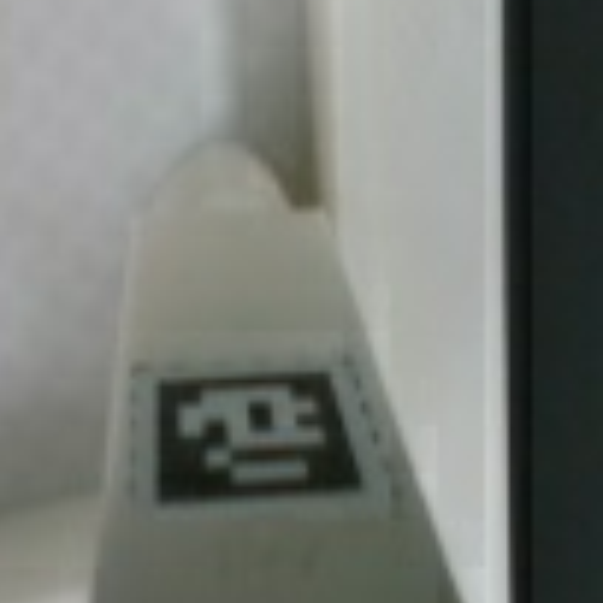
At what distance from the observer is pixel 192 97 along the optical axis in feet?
0.577

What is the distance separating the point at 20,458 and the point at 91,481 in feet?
0.047

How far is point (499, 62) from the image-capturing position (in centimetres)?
15.6

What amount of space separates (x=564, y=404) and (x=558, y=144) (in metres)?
0.030

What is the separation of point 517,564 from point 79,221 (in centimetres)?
9.9

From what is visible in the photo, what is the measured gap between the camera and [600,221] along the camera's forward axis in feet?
0.629

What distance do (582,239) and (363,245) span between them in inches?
2.22

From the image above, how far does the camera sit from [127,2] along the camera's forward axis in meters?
0.172

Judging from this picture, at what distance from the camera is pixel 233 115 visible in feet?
0.582

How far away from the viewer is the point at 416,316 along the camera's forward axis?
6.32 inches

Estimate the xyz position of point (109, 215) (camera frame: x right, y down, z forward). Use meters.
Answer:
(-0.037, -0.009, 0.177)

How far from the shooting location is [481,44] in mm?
155

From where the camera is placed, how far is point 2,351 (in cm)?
17.8

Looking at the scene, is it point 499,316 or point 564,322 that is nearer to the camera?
point 499,316

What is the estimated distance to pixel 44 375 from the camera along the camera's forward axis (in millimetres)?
179

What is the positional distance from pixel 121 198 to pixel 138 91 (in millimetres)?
12

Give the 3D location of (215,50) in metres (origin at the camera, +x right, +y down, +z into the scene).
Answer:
(-0.016, -0.027, 0.175)

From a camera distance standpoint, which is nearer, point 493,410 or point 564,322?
point 493,410

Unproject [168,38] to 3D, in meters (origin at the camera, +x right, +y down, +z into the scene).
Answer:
(-0.025, -0.028, 0.174)

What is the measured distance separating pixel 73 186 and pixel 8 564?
0.138ft
